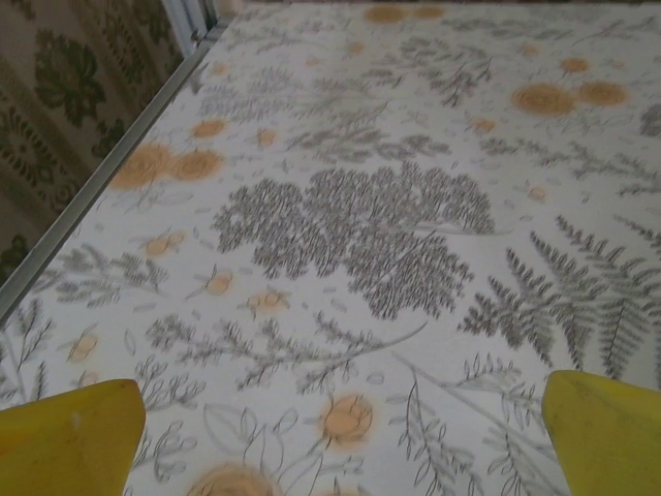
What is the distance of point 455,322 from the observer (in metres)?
0.183

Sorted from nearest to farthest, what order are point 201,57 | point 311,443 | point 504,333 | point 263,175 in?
point 311,443
point 504,333
point 263,175
point 201,57

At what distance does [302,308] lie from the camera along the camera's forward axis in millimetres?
194

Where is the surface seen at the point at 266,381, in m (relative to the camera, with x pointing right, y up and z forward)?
(-0.029, -0.057, 0.174)

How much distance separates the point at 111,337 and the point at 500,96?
0.942 ft

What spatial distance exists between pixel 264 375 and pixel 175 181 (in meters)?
0.148

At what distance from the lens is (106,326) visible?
19.8 centimetres

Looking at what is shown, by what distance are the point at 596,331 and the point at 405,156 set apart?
14.1 centimetres

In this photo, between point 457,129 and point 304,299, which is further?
point 457,129

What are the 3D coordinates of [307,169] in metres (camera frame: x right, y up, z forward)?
(-0.017, 0.049, 0.254)

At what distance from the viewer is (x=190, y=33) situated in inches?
16.76

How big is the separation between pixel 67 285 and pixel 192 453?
12.1 cm

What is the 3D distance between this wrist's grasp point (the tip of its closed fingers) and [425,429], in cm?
8.0

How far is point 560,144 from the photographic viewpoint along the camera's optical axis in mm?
249

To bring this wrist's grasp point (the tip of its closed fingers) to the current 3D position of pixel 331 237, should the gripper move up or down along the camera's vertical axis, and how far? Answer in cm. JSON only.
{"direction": "up", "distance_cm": 4.1}

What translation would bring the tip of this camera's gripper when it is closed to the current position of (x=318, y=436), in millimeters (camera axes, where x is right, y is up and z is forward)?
(-8, -40, 64)

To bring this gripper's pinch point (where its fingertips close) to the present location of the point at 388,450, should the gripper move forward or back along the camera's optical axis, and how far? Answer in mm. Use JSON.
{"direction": "forward", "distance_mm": 59}

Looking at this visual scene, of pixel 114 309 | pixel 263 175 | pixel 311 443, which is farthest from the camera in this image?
pixel 263 175

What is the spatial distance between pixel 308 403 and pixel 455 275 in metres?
0.092

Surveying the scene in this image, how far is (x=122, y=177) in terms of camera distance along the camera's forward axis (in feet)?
0.870

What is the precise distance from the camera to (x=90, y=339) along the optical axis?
19.4cm

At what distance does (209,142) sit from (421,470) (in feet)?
0.778

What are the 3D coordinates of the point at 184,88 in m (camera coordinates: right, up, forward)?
(-0.122, 0.131, 0.326)

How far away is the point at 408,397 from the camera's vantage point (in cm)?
16.4

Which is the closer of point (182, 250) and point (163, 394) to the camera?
point (163, 394)

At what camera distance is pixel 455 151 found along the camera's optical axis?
25.2 cm

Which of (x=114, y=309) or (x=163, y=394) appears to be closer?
(x=163, y=394)
